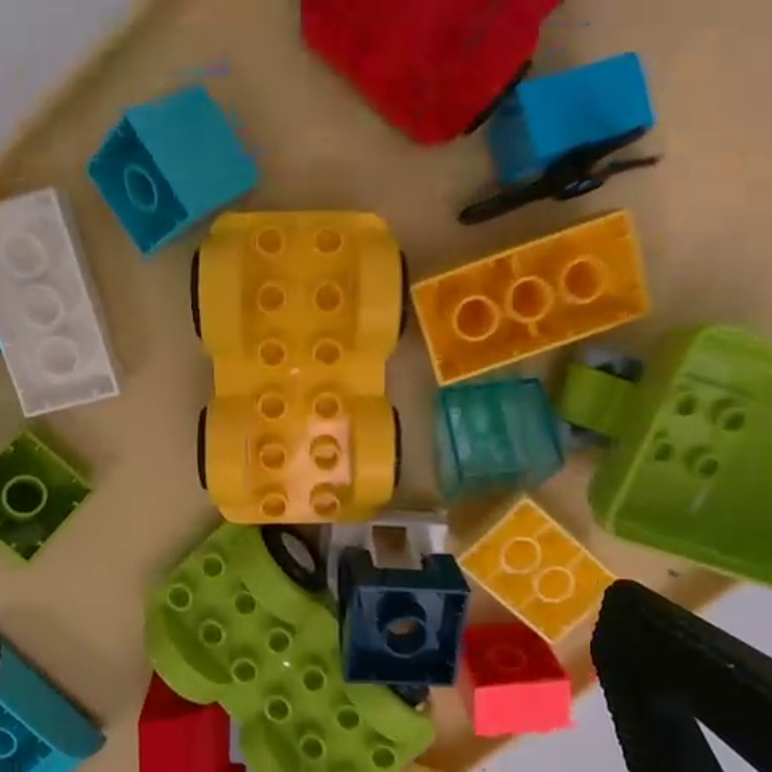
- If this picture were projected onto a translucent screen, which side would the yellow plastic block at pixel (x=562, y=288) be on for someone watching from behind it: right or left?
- Left.
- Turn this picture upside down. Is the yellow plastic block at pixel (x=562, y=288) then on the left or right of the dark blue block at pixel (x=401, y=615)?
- Left.
